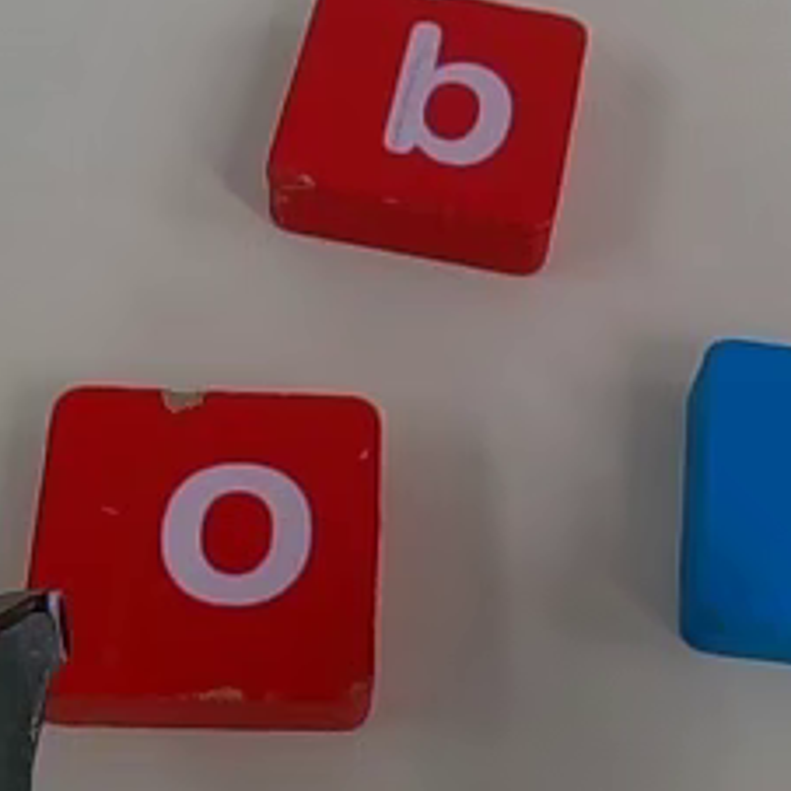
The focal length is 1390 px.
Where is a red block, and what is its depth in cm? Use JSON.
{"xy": [435, 103], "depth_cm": 16.0}
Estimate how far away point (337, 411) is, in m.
0.140
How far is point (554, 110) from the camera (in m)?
0.161
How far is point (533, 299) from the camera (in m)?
0.161
